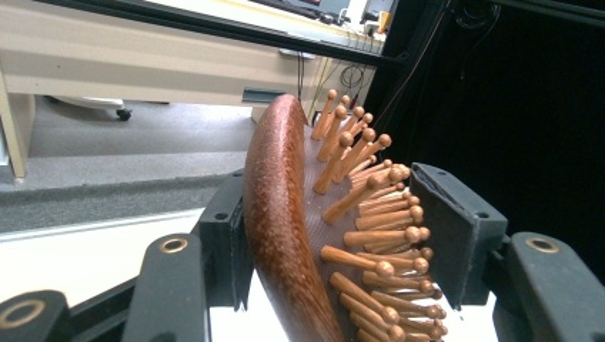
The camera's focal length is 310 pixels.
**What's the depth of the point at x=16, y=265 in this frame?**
Around 28.9 centimeters.

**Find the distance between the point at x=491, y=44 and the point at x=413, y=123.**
Around 42.0 centimeters.

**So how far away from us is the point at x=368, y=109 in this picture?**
Around 138.6 centimeters.

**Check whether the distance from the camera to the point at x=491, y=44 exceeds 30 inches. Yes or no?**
Yes.

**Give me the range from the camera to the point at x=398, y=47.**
Around 124.3 centimeters.

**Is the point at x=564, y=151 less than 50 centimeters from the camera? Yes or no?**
No.

